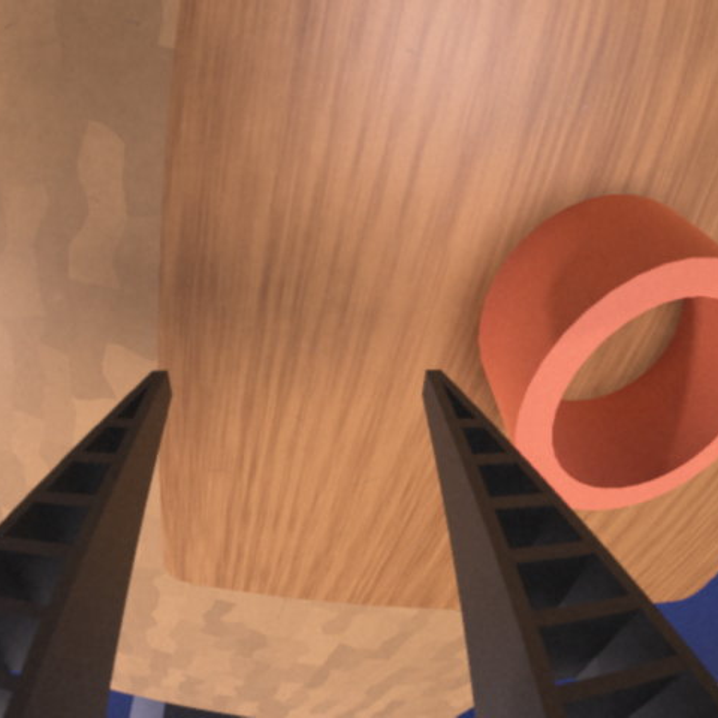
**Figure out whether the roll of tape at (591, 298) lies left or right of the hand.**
Right.

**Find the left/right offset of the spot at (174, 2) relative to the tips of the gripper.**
1.4 inches left.

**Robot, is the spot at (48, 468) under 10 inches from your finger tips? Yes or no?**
Yes.

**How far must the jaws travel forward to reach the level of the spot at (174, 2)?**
2.1 inches.

